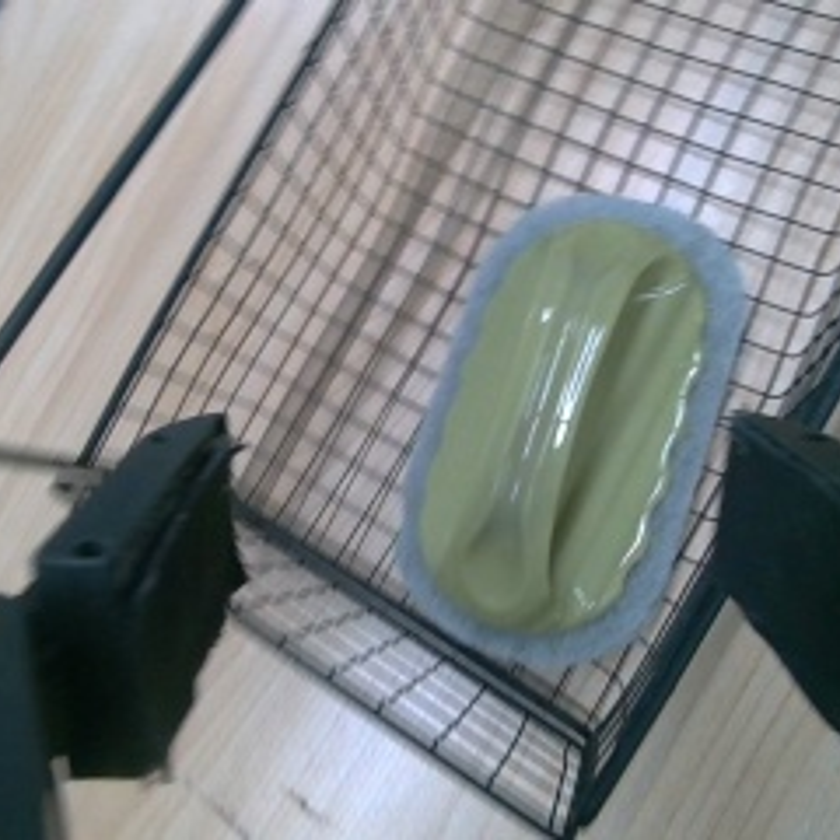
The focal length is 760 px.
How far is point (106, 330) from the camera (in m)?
0.298
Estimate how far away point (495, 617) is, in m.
0.194
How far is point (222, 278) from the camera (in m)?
0.283
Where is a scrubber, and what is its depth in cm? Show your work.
Position in the image: (572, 435)
Opposite edges: (497, 652), (638, 204)
Size in pixels = √((638 - 497)² + (652 - 204)²) = 470 px
Real size ≈ 13.1 cm
Depth = focal length · real size / size in pixels = 760 · 13.1 / 470 = 21.2 cm
